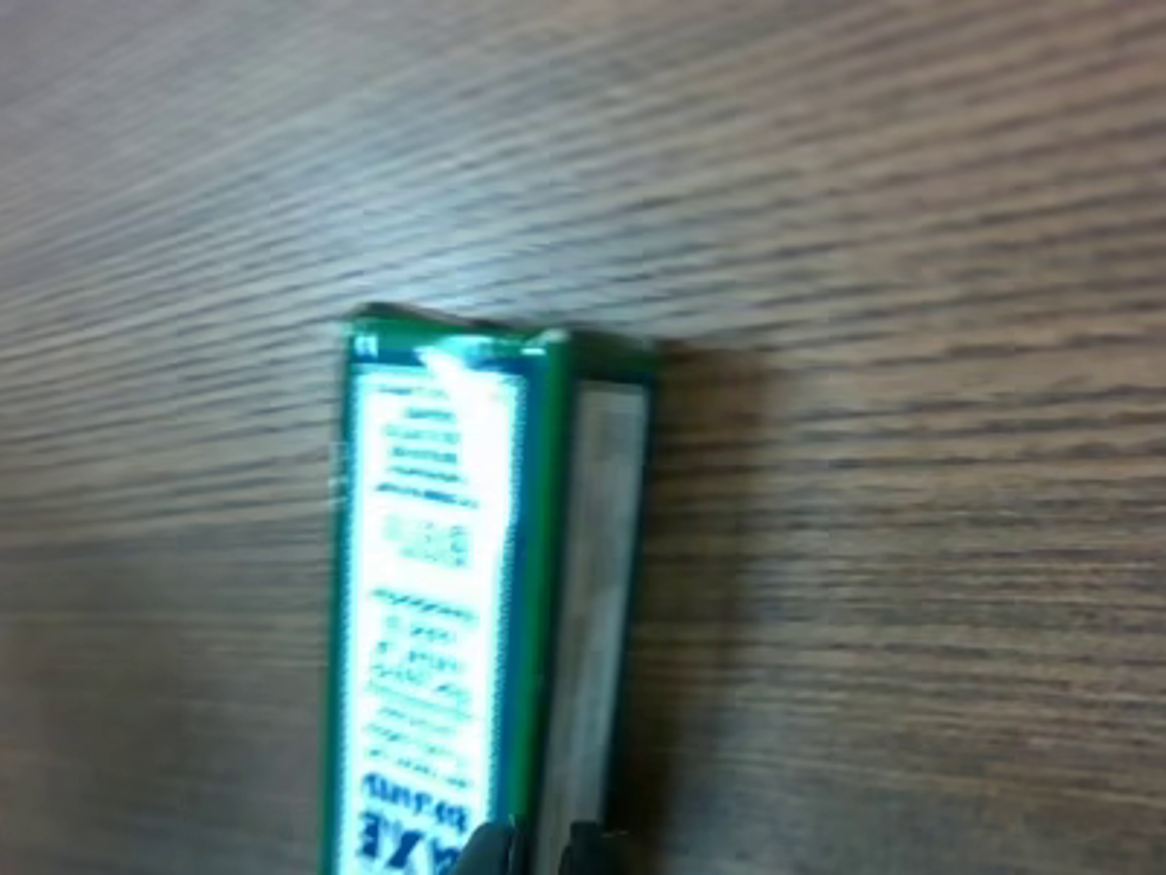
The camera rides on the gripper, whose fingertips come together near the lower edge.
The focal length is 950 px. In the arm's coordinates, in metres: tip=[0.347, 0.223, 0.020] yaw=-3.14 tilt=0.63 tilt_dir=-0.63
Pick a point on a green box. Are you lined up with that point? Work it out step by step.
Green box: at (495, 408)
Where the gripper would land if it went straight down: (664, 776)
Offset right in the image ≈ -0.008 m
Offset up in the image ≈ 0.046 m
Image right, in the arm's axes = (cos(yaw), sin(yaw)) = (cos(-3.14), sin(-3.14)) = (-1.000, -0.002)
Image up, in the arm's axes = (-sin(yaw), cos(yaw)) = (0.002, -1.000)
Move = offset right · image right + offset up · image up = -0.008 · (-1.000, -0.002) + 0.046 · (0.002, -1.000) = (0.008, -0.046) m
Target = tip + move = (0.347, 0.223) + (0.008, -0.046) = (0.355, 0.177) m
Distance to move = √(0.008² + (-0.046)²) = 0.047 m
Lined up (within 0.02 m)? 0.047 ≥ 0.02, so no
